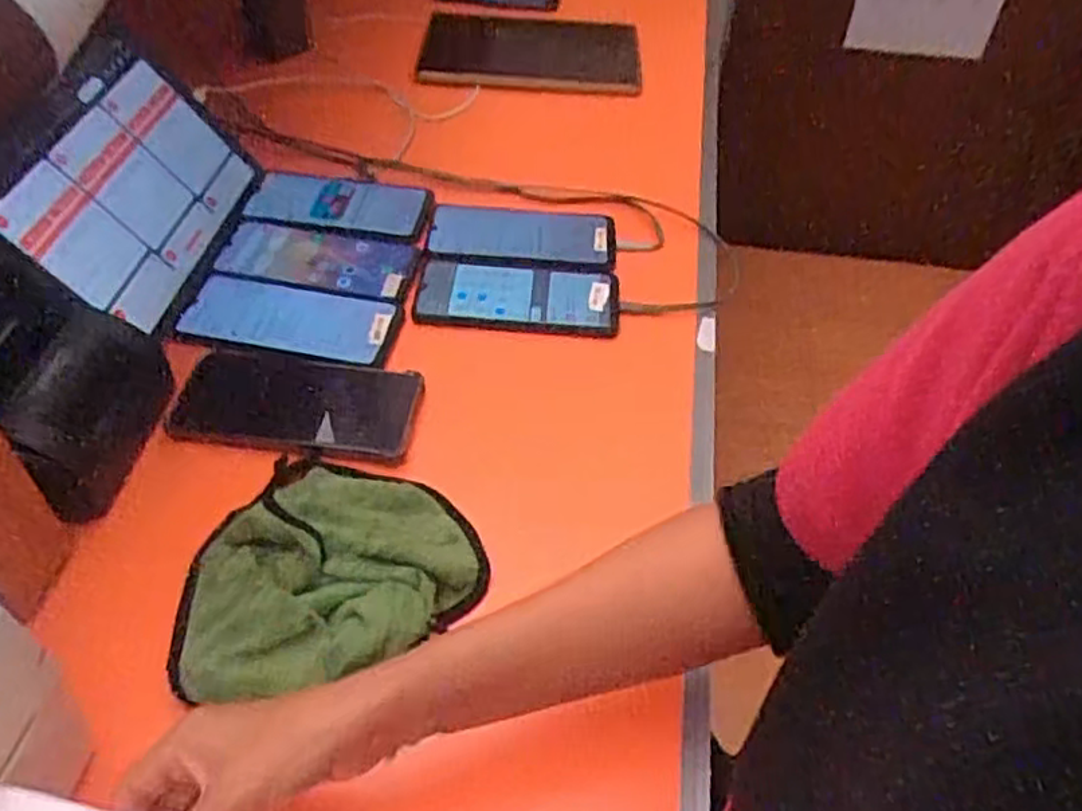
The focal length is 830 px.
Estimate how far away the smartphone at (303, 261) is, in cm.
70.0
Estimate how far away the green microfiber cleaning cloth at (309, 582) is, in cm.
50.4
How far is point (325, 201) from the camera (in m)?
0.75
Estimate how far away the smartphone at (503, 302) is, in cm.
67.7
